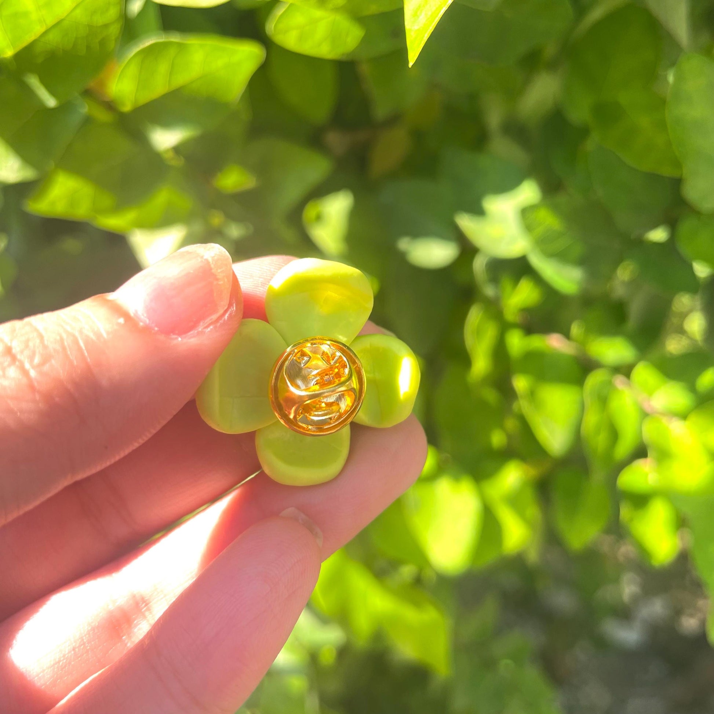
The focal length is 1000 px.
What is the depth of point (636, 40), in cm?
11.8
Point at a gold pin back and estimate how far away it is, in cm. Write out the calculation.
Location: (317, 386)
Opposite edges: (292, 429), (341, 343)
Size in the image = √((341 − 292)² + (429 − 343)²) = 99 px
Actual size ≈ 1.1 cm
Depth = focal length × actual size ÷ size in the image = 1000 × 1.1 ÷ 99 = 11.1 cm
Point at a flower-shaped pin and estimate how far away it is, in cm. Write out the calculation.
Location: (309, 373)
Opposite edges: (260, 461), (365, 277)
Size in the image = √((365 − 260)² + (461 − 277)²) = 212 px
Actual size ≈ 2.5 cm
Depth = focal length × actual size ÷ size in the image = 1000 × 2.5 ÷ 212 = 11.8 cm
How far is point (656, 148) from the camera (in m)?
0.117
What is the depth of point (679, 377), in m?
0.126
